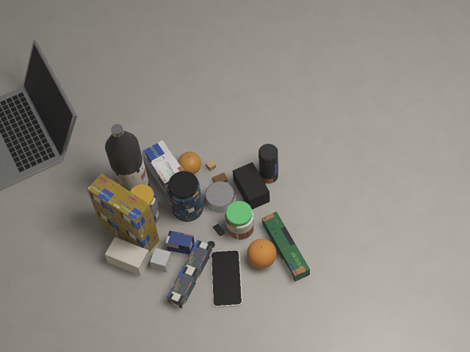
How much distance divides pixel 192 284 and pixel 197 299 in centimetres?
4.3

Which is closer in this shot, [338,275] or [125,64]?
[338,275]

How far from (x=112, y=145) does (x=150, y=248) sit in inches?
12.36

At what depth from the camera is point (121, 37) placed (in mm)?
2776

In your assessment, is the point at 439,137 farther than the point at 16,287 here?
Yes

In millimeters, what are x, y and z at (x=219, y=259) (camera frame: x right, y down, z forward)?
(-40, 225, 2359)

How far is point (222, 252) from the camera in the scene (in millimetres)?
2370

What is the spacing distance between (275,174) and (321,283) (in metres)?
0.335

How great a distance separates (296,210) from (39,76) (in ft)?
2.766

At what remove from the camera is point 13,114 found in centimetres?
262.8

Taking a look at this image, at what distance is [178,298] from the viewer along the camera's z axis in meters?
2.273

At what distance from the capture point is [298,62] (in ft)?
8.837

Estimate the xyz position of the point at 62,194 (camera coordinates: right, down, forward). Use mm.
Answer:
(-488, 53, 2495)

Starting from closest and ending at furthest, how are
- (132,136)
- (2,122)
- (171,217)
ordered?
1. (132,136)
2. (171,217)
3. (2,122)

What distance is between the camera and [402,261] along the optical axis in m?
2.341

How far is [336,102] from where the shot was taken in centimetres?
261.2

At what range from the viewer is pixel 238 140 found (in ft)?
8.399

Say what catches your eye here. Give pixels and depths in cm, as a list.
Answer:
- can (268, 163): 238.1 cm
- block (128, 256): 232.7 cm
